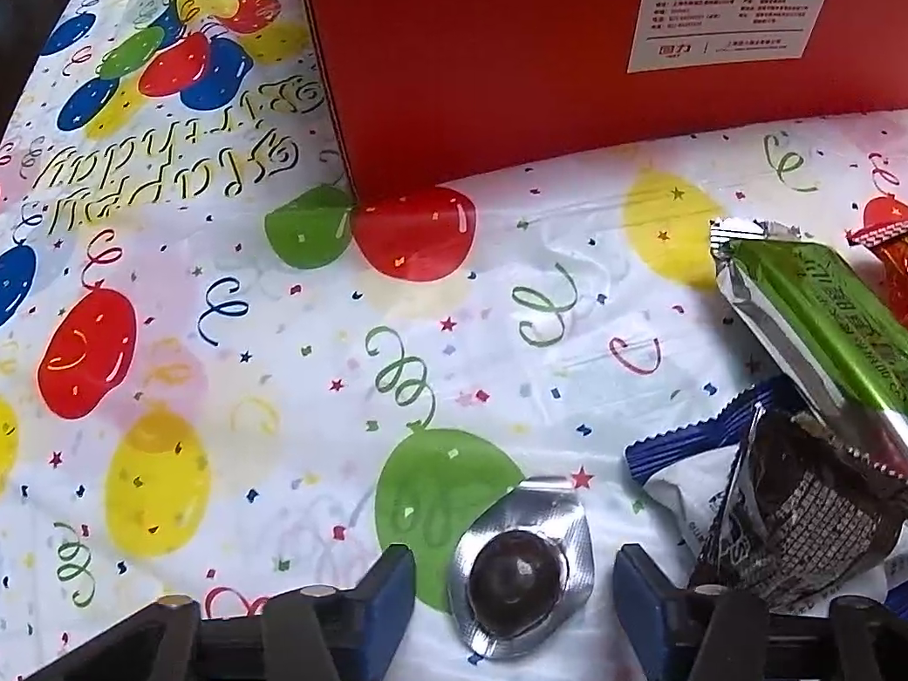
how far apart the green packet @ (858, 368) and the foil-wrapped chocolate @ (519, 576)
Measure in cm. No need to be exact. Say it as you would aloud.
Answer:
Ten centimetres
Is the foil-wrapped chocolate @ (519, 576) small enough across to fit a 9 centimetres opening? Write 1 for yes and 0 for no.
Answer:
1
what is distance of the foil-wrapped chocolate @ (519, 576) to the camera
Measure in cm. No need to be exact. Say it as you would aloud.
Answer:
Sixteen centimetres
